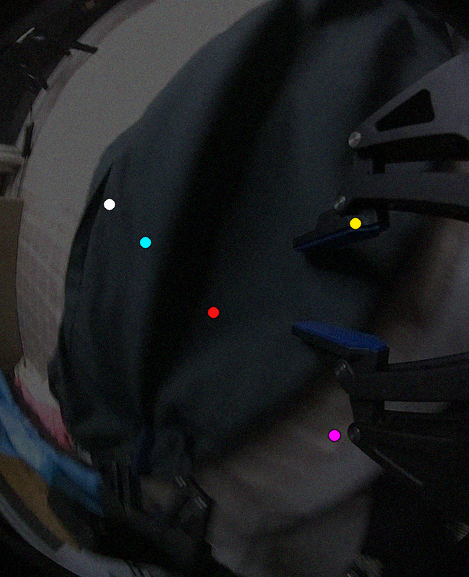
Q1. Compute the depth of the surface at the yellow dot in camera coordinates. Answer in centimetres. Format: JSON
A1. {"result_cm": 7.1}

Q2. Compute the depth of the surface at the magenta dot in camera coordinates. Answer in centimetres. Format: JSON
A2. {"result_cm": 14.6}

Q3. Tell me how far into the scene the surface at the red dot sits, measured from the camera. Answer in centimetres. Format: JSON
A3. {"result_cm": 13.3}

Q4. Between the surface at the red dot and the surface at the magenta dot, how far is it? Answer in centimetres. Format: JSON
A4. {"result_cm": 14.6}

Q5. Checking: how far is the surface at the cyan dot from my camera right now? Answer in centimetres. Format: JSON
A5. {"result_cm": 12.2}

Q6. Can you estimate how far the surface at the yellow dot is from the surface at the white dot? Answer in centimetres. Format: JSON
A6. {"result_cm": 15.2}

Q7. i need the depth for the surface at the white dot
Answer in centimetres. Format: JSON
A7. {"result_cm": 13.0}

